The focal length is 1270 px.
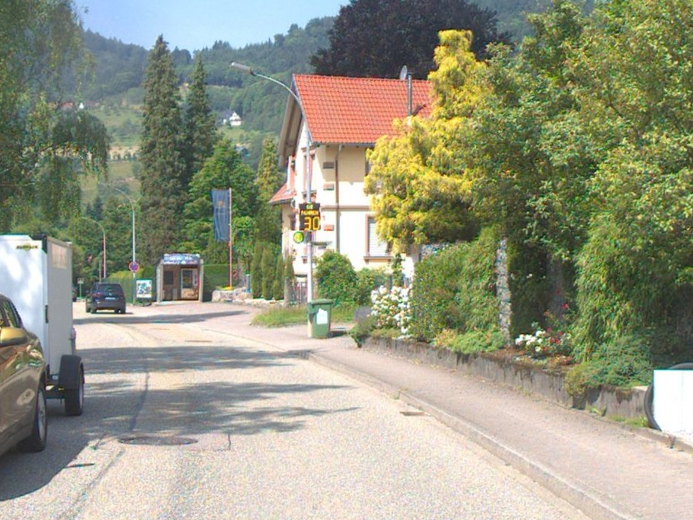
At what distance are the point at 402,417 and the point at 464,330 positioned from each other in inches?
305

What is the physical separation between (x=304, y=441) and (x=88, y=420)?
3.26 m

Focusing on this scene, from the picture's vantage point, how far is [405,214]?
27.5 metres

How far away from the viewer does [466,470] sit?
10883 mm

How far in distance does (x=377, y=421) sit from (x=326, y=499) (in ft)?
18.5

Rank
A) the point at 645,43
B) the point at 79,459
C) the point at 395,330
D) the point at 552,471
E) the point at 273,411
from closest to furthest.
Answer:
the point at 552,471 → the point at 79,459 → the point at 645,43 → the point at 273,411 → the point at 395,330

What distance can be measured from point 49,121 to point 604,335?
3703 centimetres

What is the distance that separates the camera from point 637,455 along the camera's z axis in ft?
35.5

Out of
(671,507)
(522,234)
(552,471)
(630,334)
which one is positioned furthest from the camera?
(522,234)

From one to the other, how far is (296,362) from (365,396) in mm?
8218

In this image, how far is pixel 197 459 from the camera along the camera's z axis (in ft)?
37.9

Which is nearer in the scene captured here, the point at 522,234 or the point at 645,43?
the point at 645,43

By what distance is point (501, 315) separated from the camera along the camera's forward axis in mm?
21028

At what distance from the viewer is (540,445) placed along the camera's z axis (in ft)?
38.5

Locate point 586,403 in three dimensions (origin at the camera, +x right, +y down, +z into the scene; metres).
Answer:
(2.70, 1.54, 14.41)

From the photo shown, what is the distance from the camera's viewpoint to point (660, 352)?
13.8 m

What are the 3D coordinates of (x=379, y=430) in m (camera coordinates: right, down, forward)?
(0.36, 1.79, 13.91)

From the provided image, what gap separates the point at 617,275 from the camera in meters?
15.0

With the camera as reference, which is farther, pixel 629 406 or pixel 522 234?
pixel 522 234

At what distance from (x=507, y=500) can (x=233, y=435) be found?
4561mm

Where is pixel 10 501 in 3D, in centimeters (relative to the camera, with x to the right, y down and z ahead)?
(-245, 168, 914)

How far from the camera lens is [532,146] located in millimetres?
16619

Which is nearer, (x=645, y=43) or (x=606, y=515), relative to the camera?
(x=606, y=515)
